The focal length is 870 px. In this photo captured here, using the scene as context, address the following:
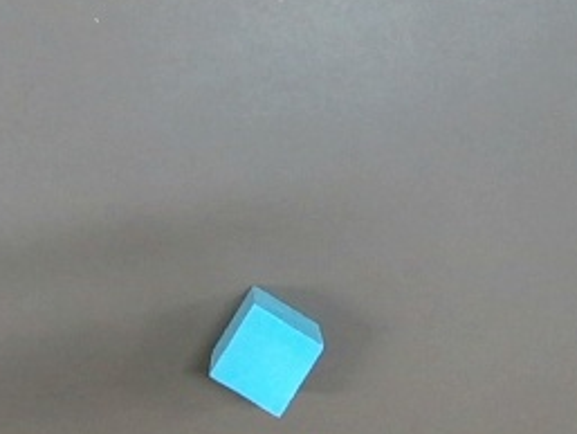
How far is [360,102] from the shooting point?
650mm

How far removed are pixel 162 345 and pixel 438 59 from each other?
300mm

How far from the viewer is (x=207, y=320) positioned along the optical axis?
2.192 ft

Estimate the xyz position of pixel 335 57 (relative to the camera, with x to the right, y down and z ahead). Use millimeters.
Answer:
(35, -120, 645)

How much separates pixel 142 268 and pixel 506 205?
0.280m

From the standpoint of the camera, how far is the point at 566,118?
0.660 m

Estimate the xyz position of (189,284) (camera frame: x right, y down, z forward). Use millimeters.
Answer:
(-75, 50, 663)

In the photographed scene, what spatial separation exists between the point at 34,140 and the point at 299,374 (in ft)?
0.850

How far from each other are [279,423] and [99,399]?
139 millimetres

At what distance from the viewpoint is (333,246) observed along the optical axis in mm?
665

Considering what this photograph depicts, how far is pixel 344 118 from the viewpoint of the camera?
2.138 feet

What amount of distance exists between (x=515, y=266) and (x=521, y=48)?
0.165 m

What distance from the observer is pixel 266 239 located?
66.2cm

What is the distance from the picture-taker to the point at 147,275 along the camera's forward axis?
2.168 feet

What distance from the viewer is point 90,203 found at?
651 mm

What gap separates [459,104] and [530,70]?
0.196ft

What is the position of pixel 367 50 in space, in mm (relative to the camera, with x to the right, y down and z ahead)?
(58, -125, 645)

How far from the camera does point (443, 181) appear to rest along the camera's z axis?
662mm
